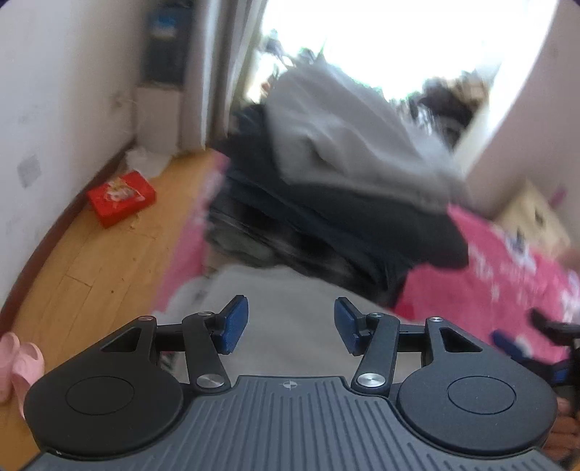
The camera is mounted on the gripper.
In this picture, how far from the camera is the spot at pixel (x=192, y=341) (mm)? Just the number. 81
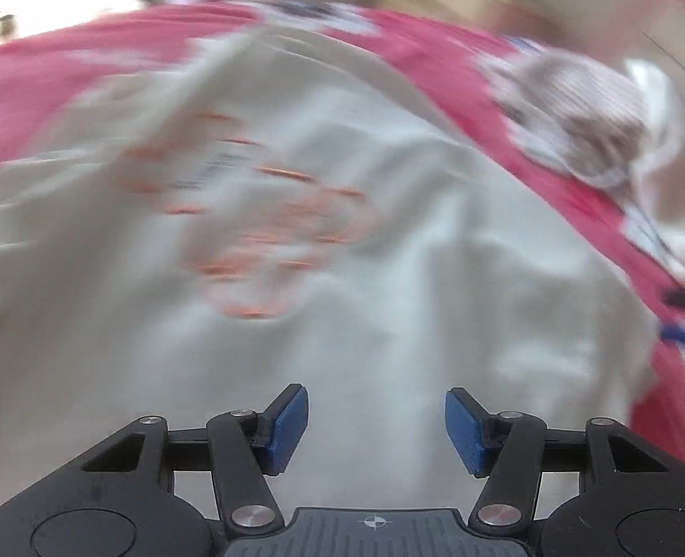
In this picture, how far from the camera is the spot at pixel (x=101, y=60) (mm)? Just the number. 358
